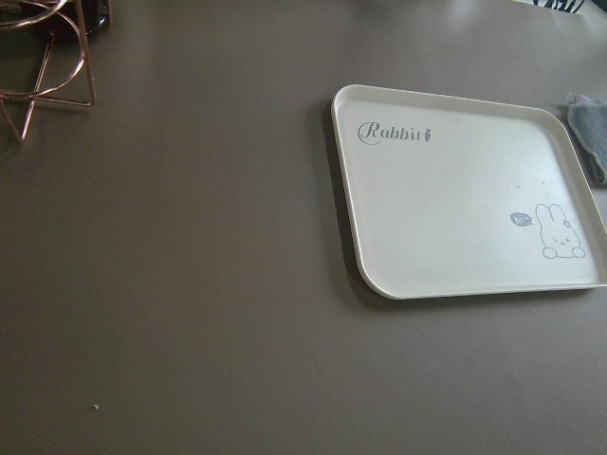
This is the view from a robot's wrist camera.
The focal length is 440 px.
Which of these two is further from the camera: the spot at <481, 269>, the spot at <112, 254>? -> spot at <481, 269>
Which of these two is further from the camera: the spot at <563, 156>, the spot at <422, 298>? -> spot at <563, 156>
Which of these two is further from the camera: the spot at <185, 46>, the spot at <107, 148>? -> spot at <185, 46>
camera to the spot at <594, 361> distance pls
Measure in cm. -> 42.4
